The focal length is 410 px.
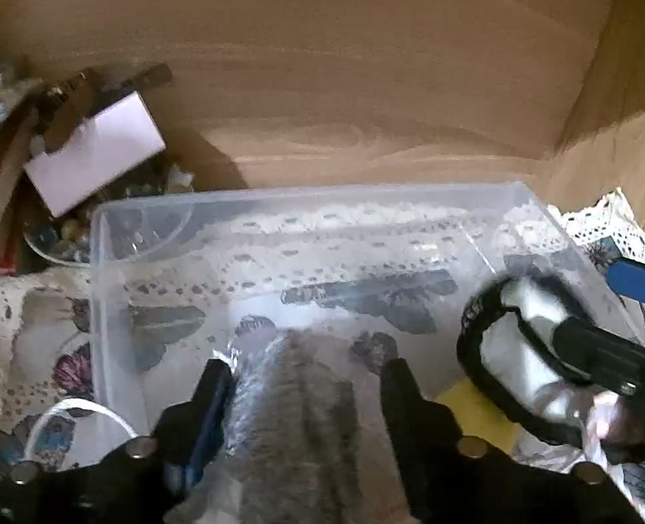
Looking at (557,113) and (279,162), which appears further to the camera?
(557,113)

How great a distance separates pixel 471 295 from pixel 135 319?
0.218 metres

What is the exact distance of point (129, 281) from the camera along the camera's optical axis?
7.67 inches

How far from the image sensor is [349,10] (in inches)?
9.61

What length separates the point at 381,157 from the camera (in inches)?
13.81

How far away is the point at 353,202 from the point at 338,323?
0.235ft

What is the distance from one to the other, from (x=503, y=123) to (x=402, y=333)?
26.5 cm

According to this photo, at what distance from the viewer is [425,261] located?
0.948ft

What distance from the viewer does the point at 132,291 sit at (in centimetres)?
20.0

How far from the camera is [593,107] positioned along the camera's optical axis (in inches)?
14.06

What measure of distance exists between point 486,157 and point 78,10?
0.390m

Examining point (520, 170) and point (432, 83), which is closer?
point (432, 83)

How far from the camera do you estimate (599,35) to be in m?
0.319

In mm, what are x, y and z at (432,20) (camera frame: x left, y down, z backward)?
(-86, -186, -268)

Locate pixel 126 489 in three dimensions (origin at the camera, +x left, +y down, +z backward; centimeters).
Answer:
(3.8, 4.4, -6.4)

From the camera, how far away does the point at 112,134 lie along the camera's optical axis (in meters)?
0.176

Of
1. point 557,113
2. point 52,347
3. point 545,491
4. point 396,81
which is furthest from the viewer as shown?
point 557,113
